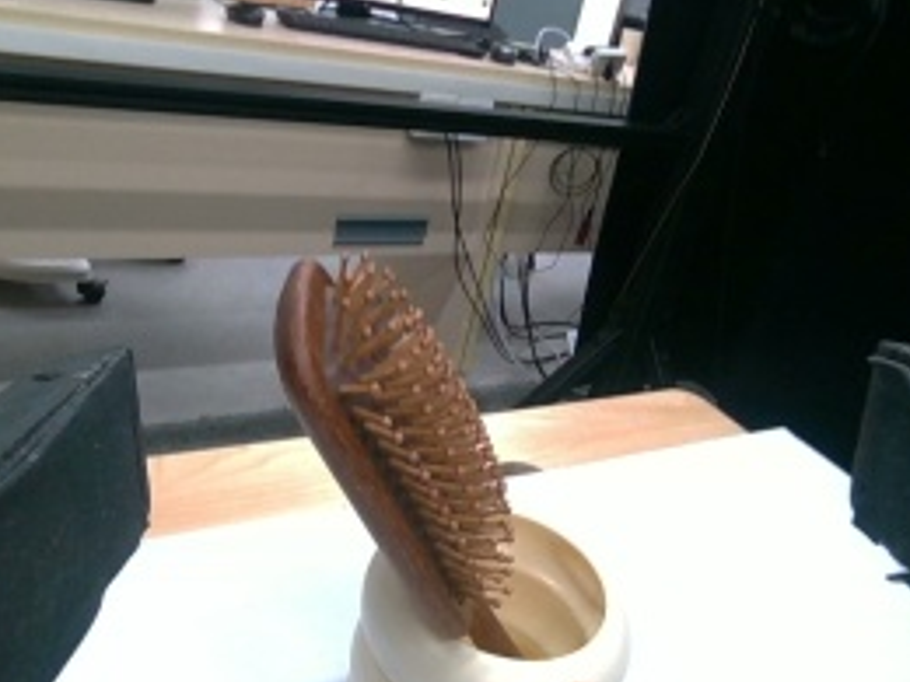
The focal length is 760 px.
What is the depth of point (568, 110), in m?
1.551
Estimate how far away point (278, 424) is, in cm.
154.1
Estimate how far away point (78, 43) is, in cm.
114.2
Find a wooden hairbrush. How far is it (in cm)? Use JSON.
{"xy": [372, 382], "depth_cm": 20.7}
